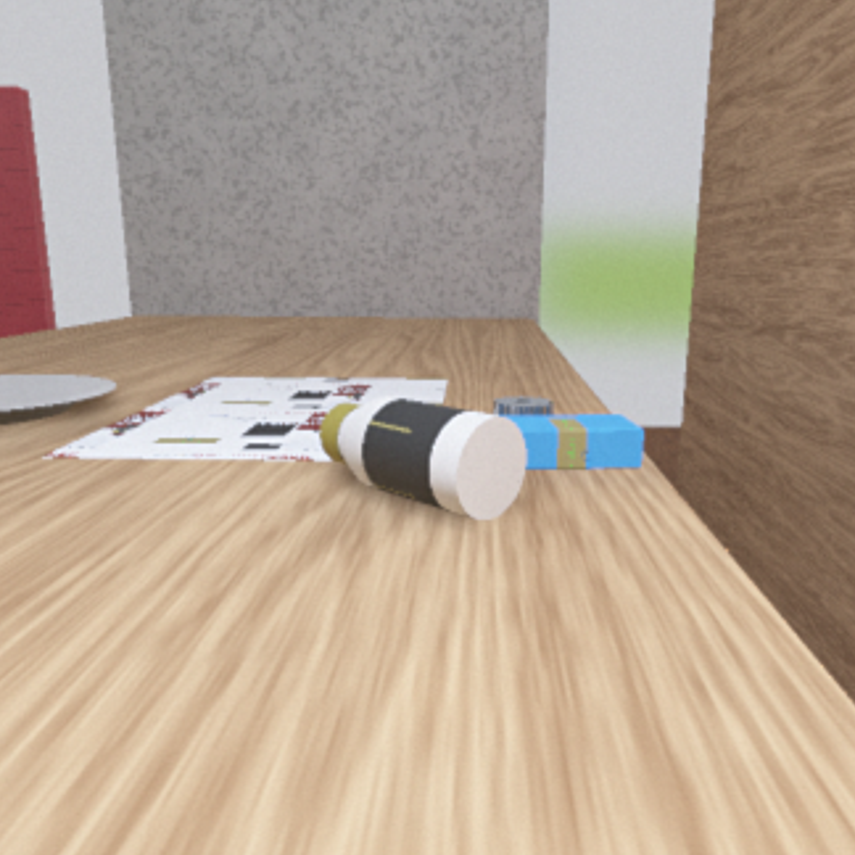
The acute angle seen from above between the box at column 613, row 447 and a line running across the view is 3°.
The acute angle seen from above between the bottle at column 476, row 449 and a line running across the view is 46°.
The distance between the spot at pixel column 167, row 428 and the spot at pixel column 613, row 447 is 27.9 cm.
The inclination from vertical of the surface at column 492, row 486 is 0°.
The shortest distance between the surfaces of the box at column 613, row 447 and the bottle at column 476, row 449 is 4.0 cm.
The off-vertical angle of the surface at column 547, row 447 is 0°.
